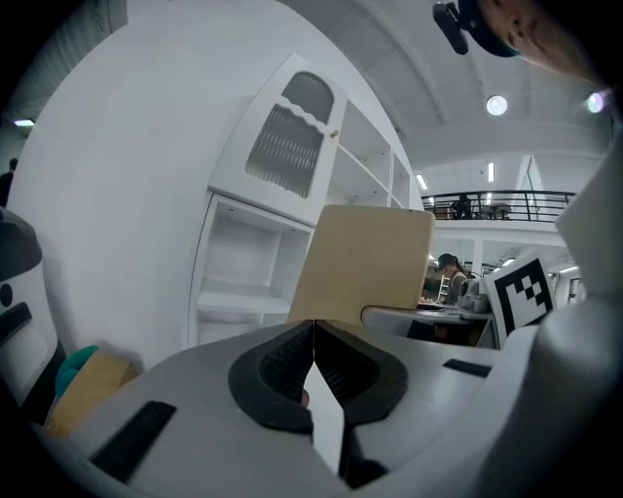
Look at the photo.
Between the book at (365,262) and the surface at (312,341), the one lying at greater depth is the book at (365,262).
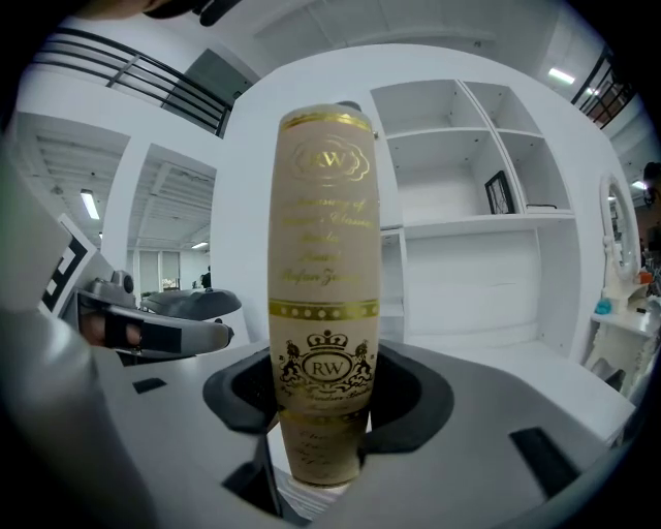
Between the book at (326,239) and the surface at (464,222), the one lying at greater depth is the surface at (464,222).
